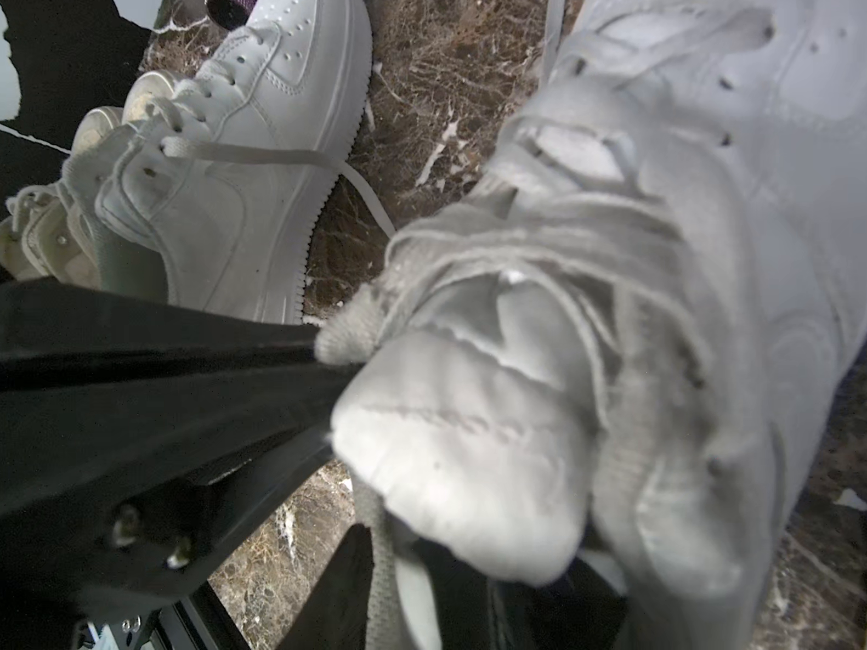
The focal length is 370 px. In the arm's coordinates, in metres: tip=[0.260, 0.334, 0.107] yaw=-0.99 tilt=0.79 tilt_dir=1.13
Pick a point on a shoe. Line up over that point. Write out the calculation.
Shoe: pixel (275, 97)
Where the gripper would land: (424, 541)
Error right in the image ≈ -0.104 m
Error up in the image ≈ 0.183 m
Image right, in the arm's axes = (cos(yaw), sin(yaw)) = (cos(-0.99), sin(-0.99)) = (0.549, -0.836)
Image up, in the arm's axes = (-sin(yaw), cos(yaw)) = (0.836, 0.549)
Move = error right × image right + error up × image up = -0.104 × (0.549, -0.836) + 0.183 × (0.836, 0.549) = (0.096, 0.187) m
New position = tip + move = (0.260, 0.334) + (0.096, 0.187) = (0.356, 0.521) m
Length of the move = √(0.096² + 0.187²) = 0.210 m
Lined up before the move (within 0.02 m)? 0.210 ≥ 0.02, so no
